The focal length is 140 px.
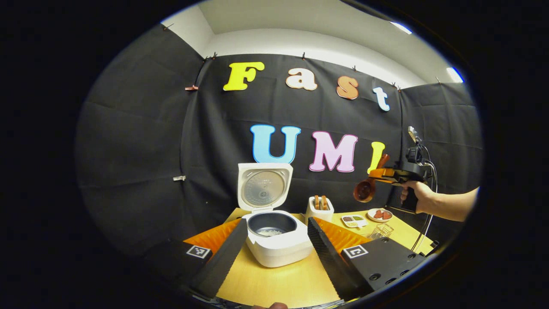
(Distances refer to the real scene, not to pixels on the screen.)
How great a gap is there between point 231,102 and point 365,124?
99.9 centimetres

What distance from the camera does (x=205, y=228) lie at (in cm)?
84.4

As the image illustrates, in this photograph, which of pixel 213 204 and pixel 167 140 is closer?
pixel 167 140

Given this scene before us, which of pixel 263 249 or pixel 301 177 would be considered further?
pixel 301 177

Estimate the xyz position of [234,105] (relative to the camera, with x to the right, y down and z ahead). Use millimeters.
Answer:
(-279, -388, 860)

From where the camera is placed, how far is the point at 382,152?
838 mm

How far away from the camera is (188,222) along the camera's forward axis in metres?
0.78

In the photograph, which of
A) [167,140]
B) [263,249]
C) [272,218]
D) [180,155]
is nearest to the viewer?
[263,249]

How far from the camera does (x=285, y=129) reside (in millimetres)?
878

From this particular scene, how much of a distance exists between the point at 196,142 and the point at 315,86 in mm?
978

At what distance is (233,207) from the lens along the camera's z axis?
88.1 cm

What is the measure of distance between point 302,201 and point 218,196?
593mm

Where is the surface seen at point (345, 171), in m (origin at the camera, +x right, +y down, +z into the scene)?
(0.496, 0.123, 0.874)

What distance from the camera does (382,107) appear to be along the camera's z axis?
83.8 centimetres

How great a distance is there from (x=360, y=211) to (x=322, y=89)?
3.611ft

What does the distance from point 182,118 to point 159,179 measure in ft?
1.64

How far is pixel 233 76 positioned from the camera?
85.0cm

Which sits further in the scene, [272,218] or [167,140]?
[167,140]

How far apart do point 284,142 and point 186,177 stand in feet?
2.46

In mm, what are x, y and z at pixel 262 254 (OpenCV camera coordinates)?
(-41, 352, 323)

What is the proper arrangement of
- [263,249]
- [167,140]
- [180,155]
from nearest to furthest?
[263,249]
[167,140]
[180,155]

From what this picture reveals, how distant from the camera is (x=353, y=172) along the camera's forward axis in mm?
865

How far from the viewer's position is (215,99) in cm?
85.1
